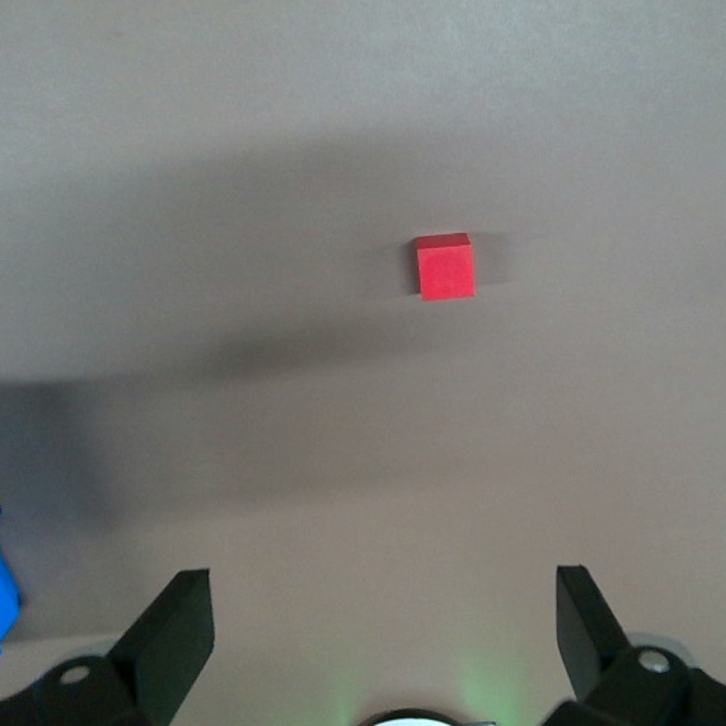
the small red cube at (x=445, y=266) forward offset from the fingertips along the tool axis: 227 mm
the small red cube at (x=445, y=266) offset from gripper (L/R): 27 mm to the right
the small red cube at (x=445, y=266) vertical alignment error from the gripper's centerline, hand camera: 98 mm up
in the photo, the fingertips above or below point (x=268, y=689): above
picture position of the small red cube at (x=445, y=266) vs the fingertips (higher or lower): higher
